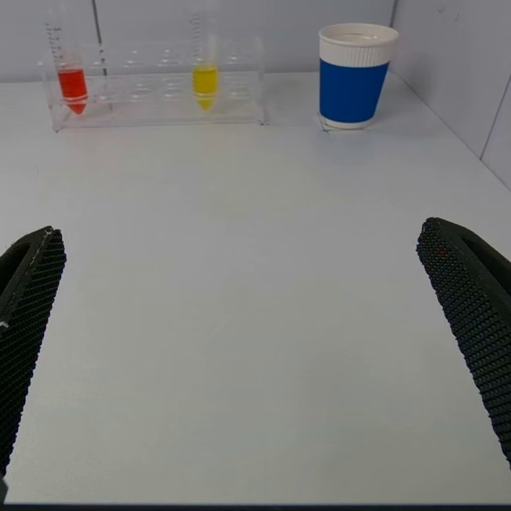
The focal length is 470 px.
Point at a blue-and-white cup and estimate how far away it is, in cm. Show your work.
Location: (357, 43)
Edges: (359, 23), (359, 128)
Size in the image = 128 - 23 = 105 px
Physical size ~ 10.8 cm
Depth = focal length * physical size / size in the image = 470 * 10.8 / 105 = 48.3 cm
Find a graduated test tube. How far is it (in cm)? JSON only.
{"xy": [68, 45], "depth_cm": 54.9}
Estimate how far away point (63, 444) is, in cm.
23.2
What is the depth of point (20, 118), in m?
0.563
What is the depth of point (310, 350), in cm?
27.3
